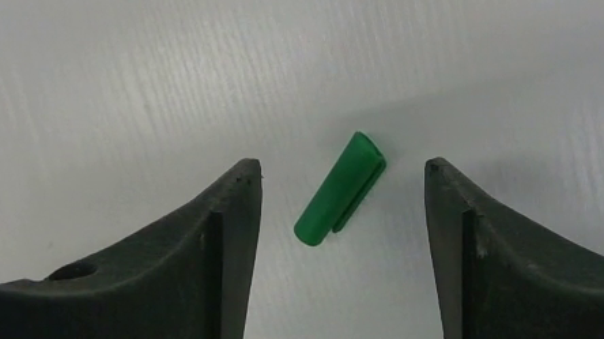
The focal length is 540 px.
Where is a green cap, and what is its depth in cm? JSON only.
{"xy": [359, 166], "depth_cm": 16.9}
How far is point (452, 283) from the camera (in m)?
0.111
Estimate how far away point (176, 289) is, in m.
0.076
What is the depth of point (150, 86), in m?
0.187
